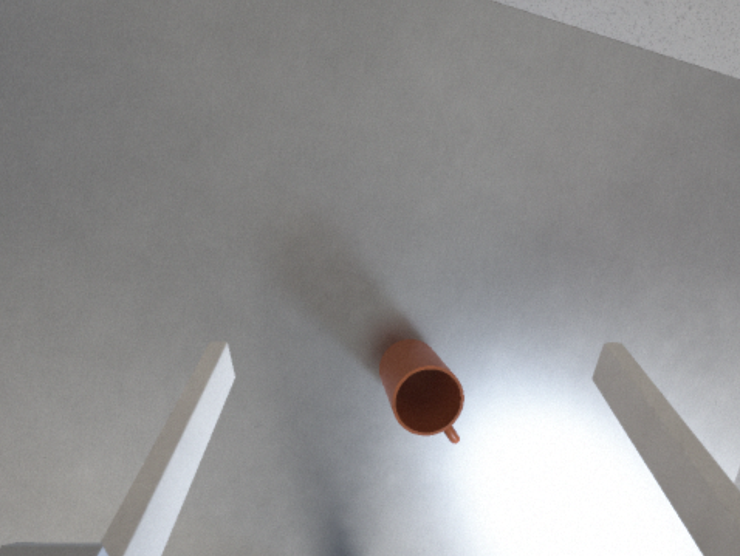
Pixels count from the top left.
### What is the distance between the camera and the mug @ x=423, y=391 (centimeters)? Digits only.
46.1

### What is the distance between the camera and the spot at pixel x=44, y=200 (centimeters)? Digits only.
39.6

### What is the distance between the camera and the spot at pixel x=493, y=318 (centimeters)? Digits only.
46.3

